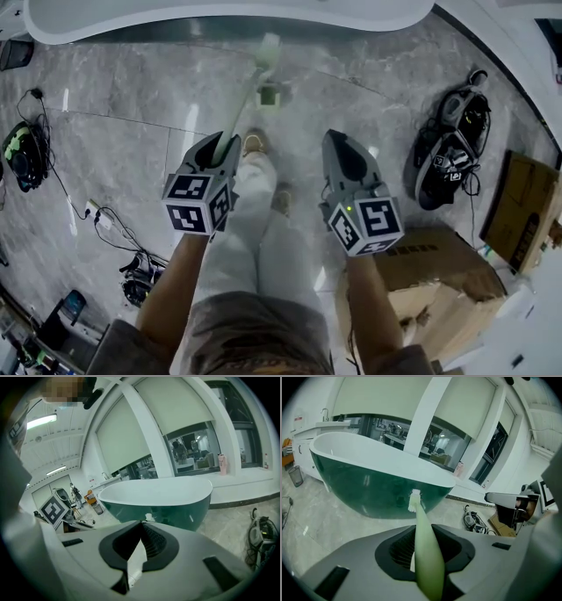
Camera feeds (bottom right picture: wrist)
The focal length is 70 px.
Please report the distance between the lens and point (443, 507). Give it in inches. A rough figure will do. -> 41in
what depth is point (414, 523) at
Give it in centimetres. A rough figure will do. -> 73cm
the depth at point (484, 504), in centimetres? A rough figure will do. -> 157cm
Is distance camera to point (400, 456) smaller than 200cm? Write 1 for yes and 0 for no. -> 1
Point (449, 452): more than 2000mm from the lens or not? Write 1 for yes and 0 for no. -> 0
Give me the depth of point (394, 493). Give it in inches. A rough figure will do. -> 15in
